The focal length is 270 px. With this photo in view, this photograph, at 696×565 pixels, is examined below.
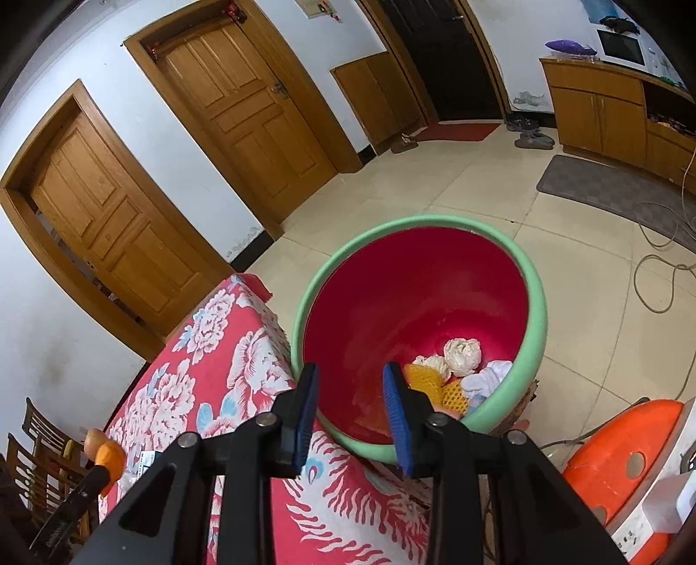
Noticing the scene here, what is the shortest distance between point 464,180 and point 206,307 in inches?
54.48

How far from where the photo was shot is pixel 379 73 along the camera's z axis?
1669mm

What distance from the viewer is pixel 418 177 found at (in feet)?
4.88

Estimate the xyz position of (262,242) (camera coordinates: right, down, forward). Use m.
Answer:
(-0.619, -0.430, 1.812)

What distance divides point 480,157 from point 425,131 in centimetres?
98.0

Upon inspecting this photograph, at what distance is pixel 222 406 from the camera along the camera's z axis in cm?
23.2

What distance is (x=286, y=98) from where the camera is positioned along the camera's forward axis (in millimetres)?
1654

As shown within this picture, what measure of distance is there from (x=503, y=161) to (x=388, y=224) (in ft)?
4.75

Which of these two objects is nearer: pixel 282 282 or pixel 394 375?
pixel 394 375

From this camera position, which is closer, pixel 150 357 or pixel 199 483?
pixel 199 483

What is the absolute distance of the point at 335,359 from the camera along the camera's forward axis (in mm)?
317

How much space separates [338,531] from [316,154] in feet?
7.81

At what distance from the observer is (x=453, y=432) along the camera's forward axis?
0.226ft

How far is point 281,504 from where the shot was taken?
142 millimetres

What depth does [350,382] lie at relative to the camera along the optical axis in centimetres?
33.4

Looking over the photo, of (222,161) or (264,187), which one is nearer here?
(222,161)

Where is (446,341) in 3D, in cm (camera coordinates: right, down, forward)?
(15.8, 6.3, 41.0)

